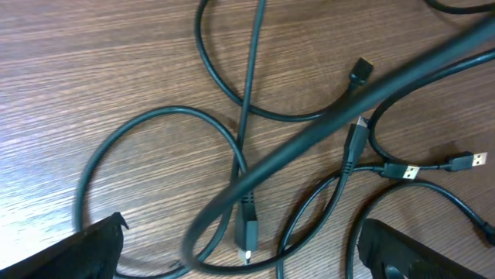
(1) Is the plug near (466, 160) less than 180 mm from where the fingers end? (Y/N)
Solution: N
